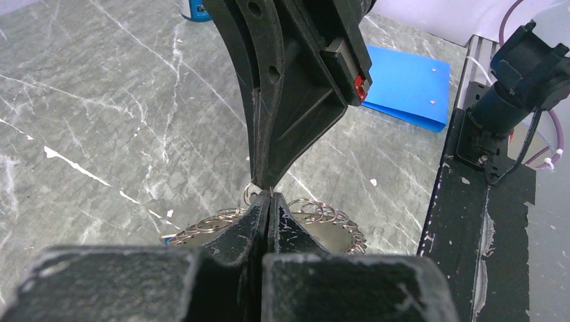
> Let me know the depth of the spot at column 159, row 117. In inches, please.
15.1 inches
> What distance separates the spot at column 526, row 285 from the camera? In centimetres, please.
31.0 centimetres
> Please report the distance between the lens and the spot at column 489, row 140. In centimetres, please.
41.9 centimetres
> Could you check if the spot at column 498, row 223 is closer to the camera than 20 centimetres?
no
